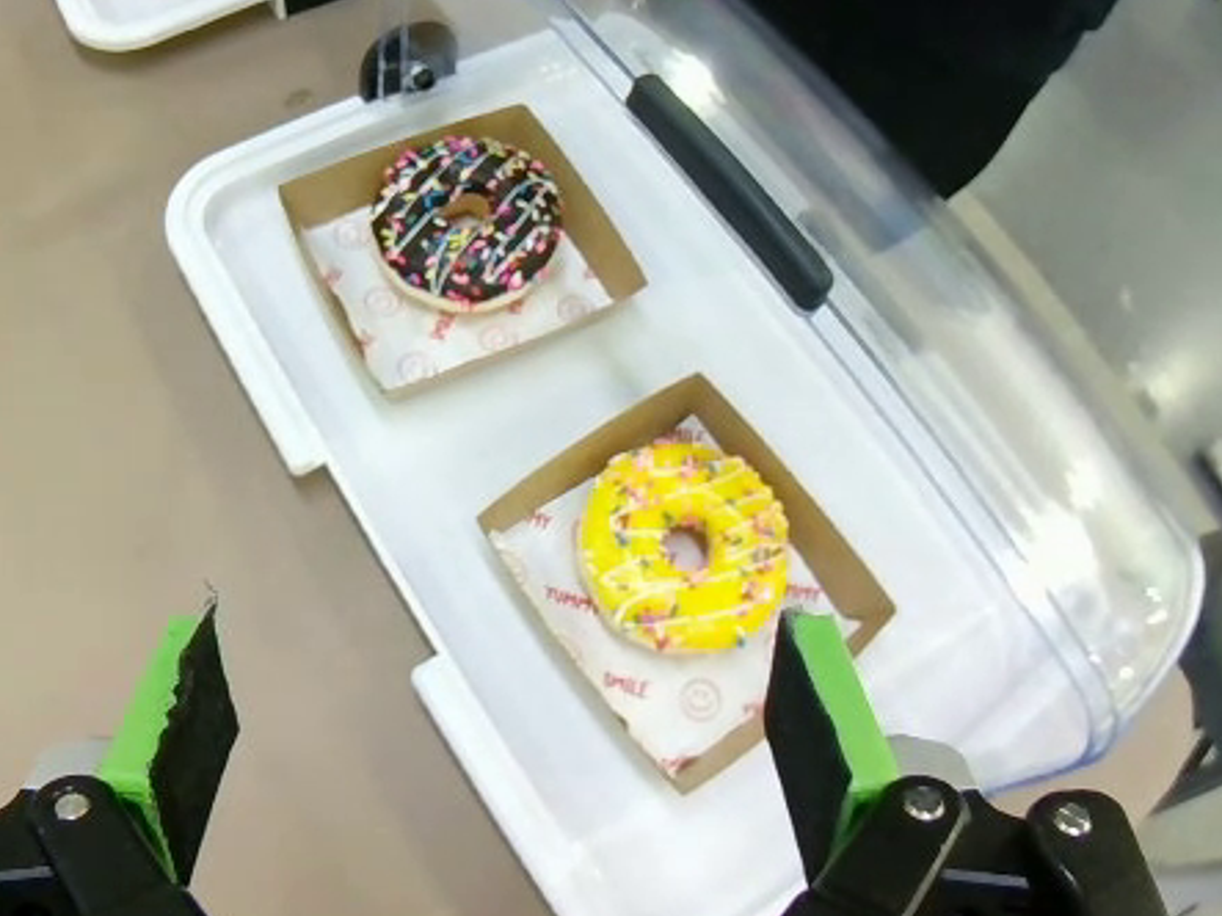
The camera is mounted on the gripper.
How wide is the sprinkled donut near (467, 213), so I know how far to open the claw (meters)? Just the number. 0.090
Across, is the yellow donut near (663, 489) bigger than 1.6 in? Yes
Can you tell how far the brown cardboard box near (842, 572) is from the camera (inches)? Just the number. 16.4
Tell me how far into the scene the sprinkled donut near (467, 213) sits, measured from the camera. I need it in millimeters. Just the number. 480
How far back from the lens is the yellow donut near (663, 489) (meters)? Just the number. 0.419
